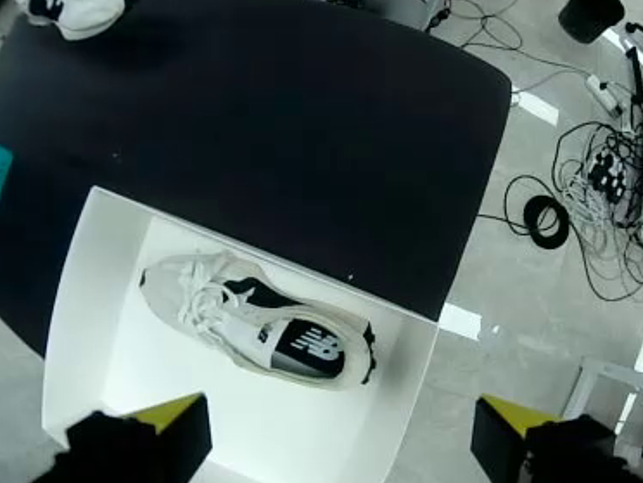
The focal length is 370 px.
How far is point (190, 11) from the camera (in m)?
0.466
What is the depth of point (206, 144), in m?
0.456
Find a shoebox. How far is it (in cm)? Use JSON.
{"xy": [298, 464], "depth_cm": 44.2}
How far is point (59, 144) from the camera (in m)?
0.467
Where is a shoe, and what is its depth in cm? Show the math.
Position in the image: (216, 298)
Endpoints: (237, 362), (275, 288)
Apparent span = √((275 − 237)² + (362 − 288)²) = 83 px
Physical span ≈ 8.9 cm
Depth = focal length × physical span / apparent span = 370 × 8.9 / 83 = 39.7 cm
